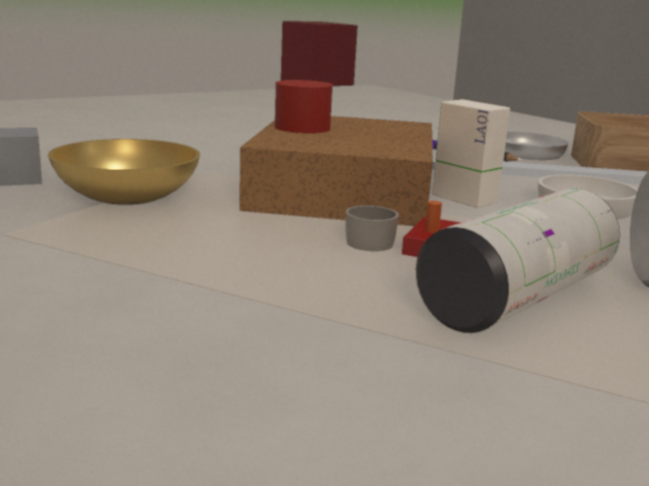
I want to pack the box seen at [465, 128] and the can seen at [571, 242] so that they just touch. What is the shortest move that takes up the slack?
121 mm
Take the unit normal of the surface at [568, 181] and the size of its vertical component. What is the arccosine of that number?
82 deg
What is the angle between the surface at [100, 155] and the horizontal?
62 deg
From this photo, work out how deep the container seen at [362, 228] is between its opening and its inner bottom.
19 mm
